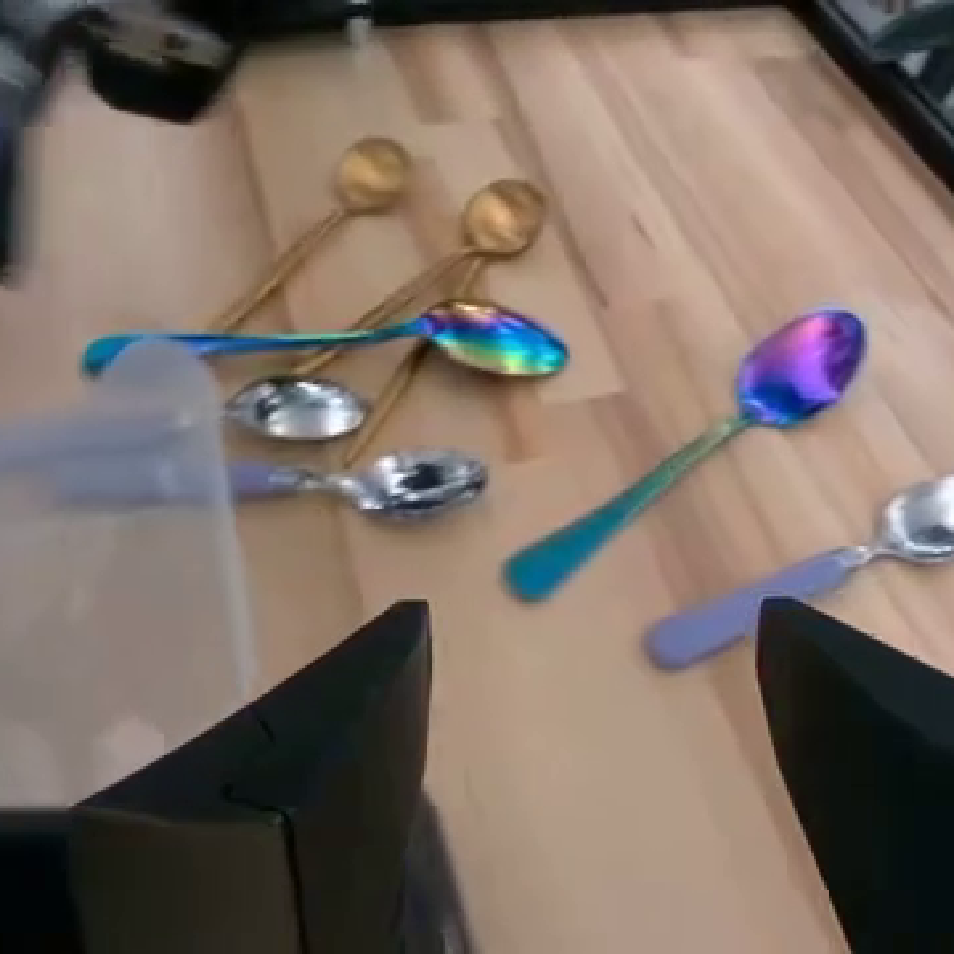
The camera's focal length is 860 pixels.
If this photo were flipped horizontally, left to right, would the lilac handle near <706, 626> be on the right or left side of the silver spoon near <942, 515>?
right
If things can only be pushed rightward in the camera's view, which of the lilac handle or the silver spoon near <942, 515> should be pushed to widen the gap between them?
the silver spoon
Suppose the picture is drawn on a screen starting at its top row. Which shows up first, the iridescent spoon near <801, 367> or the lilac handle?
the iridescent spoon
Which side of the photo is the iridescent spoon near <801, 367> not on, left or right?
left
